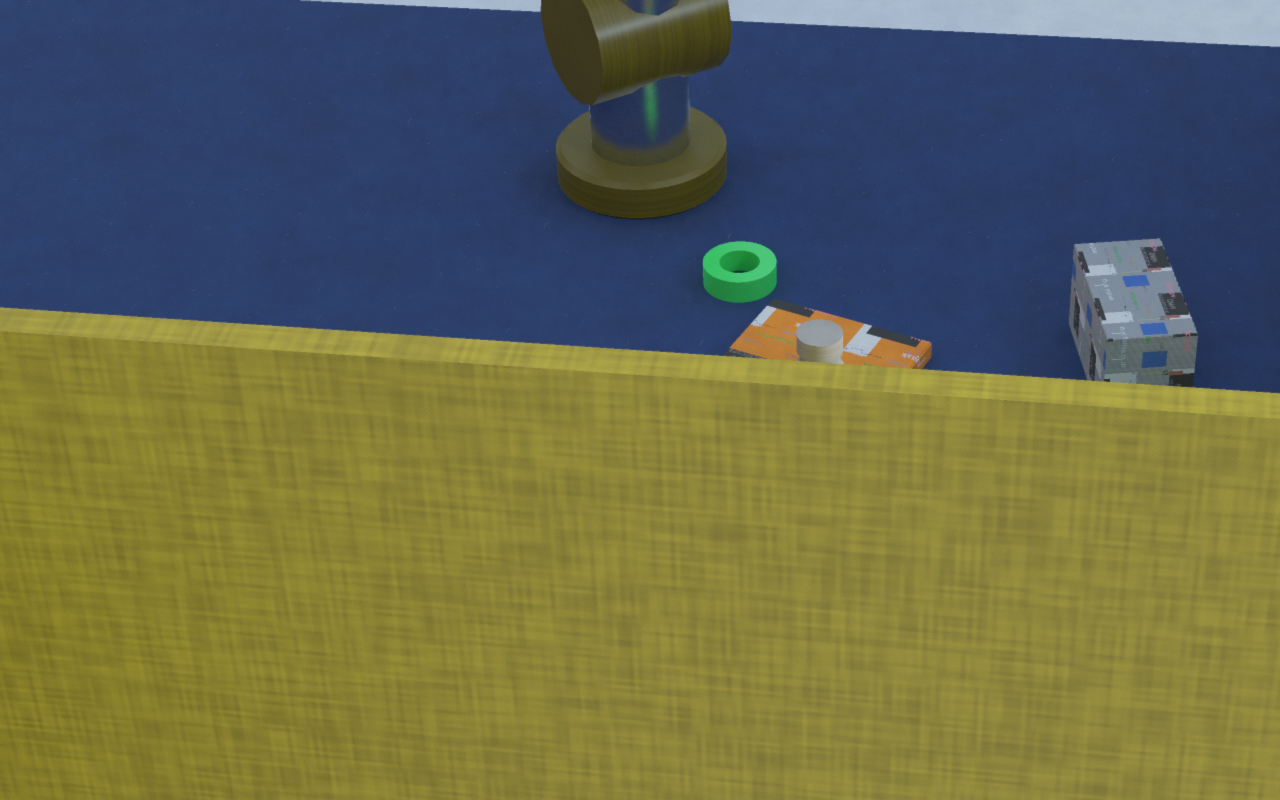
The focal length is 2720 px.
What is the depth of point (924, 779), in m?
1.426
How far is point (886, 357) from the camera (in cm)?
202.9
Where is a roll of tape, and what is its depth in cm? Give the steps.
Location: (739, 260)
Edge pixels: (703, 272), (775, 272)
Size in the image = 775 - 703 = 72 px
Physical size ≈ 5.6 cm
Distance from the camera = focal length * physical size / size in the image = 2720 * 5.6 / 72 = 211.6 cm
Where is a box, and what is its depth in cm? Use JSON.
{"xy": [1131, 315], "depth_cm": 195.6}
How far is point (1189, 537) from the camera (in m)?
1.302
